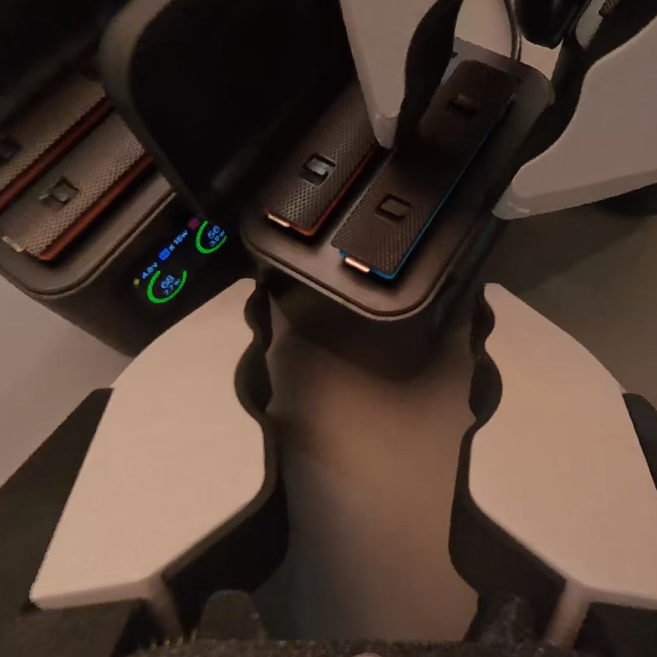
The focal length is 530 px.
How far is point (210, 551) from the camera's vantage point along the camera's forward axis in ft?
0.219

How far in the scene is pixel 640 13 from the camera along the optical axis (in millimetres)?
63

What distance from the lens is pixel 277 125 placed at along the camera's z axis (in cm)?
12.2

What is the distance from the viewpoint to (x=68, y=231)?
117 mm

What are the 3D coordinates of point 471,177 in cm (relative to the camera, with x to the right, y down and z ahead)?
(3.2, -3.3, 11.3)

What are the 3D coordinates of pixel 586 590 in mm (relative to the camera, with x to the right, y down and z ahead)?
(31, 31, 59)

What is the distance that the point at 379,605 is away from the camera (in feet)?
0.429

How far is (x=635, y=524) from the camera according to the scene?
66 mm

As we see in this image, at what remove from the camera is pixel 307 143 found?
0.118 meters

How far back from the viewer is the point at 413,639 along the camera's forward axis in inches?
5.00

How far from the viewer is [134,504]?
0.073m
